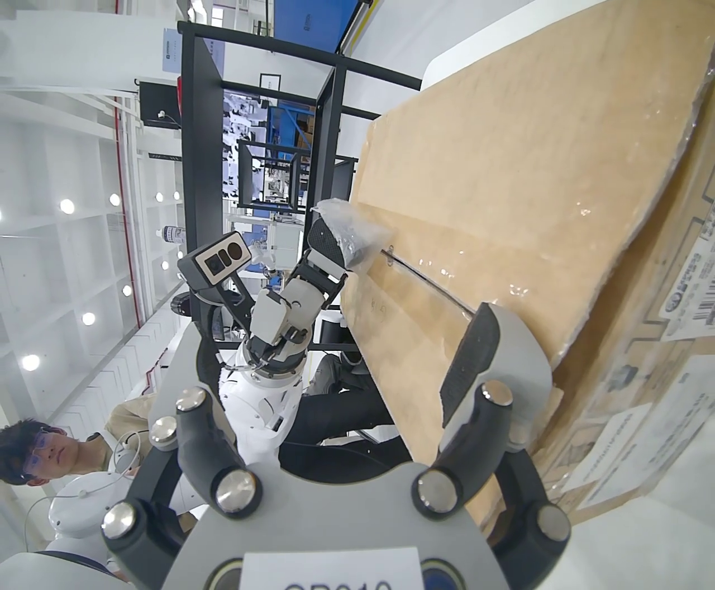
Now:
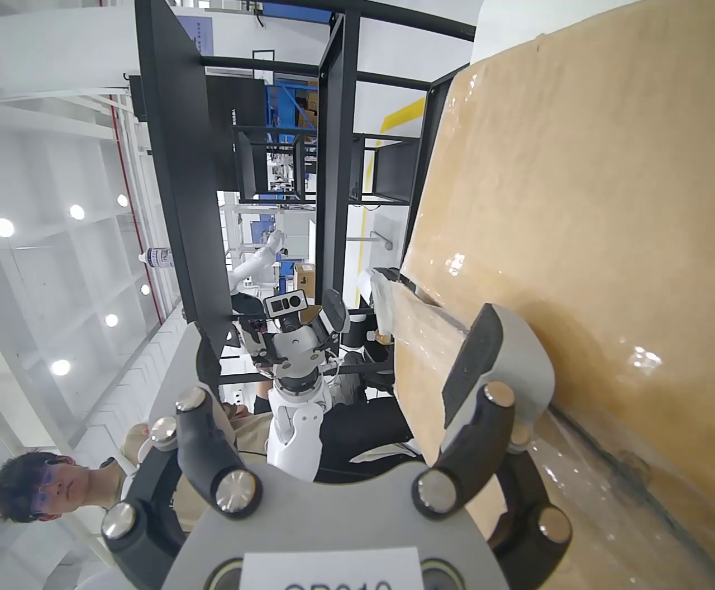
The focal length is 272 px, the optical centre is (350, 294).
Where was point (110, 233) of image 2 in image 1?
[98, 230]
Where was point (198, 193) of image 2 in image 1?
[209, 188]
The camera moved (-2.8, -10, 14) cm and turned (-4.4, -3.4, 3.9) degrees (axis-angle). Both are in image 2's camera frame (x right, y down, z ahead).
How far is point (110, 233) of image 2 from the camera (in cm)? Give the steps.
In image 1: (98, 230)
Lens distortion: too large to triangulate
Estimated depth: about 421.5 cm
